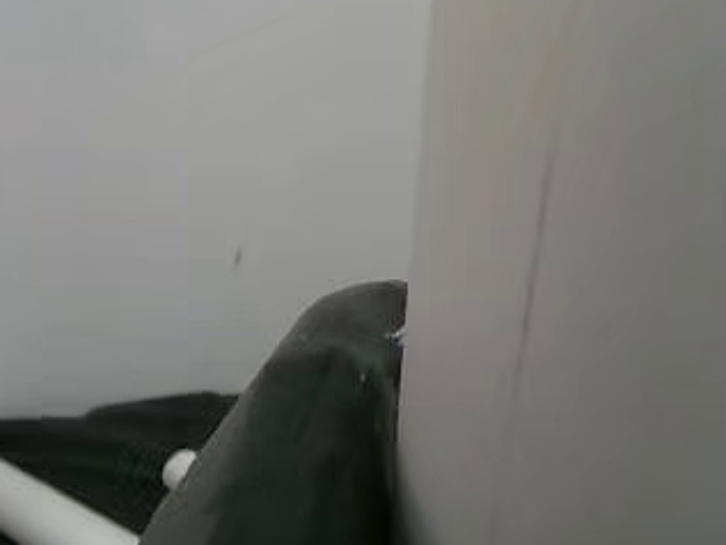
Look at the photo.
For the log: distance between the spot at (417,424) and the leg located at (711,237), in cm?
approximately 2.3 centimetres
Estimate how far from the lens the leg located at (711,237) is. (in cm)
approximately 5.2 centimetres
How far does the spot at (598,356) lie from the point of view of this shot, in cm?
approximately 5.5 centimetres
